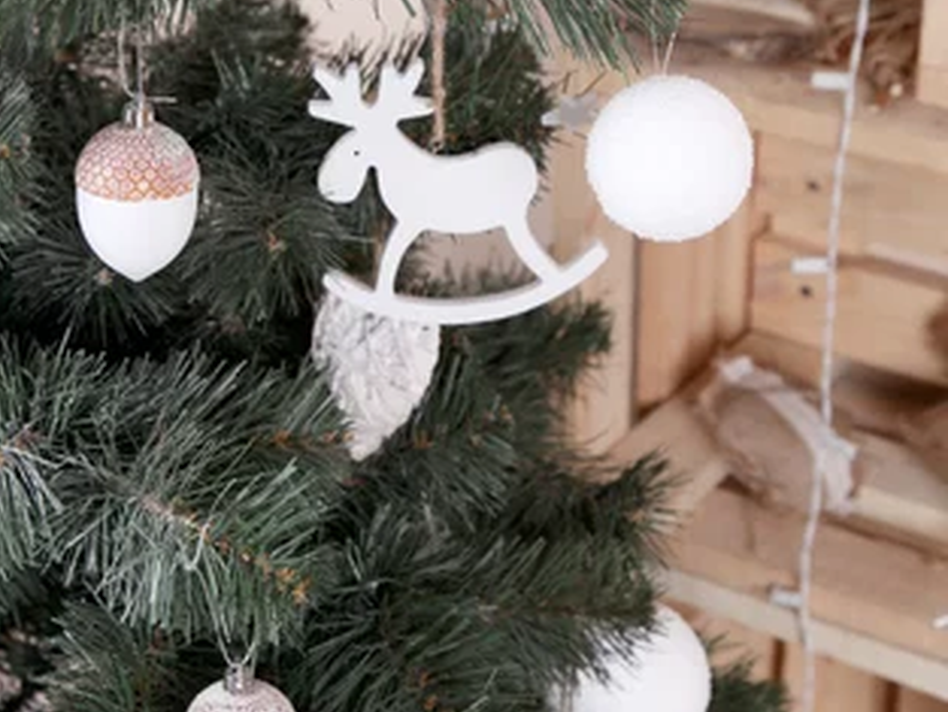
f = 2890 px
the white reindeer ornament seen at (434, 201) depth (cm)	111.6
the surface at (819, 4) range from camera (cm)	157.7
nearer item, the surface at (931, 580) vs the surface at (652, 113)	surface at (652, 113)
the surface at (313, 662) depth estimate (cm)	118.4
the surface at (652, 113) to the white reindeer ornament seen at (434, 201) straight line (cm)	12.1
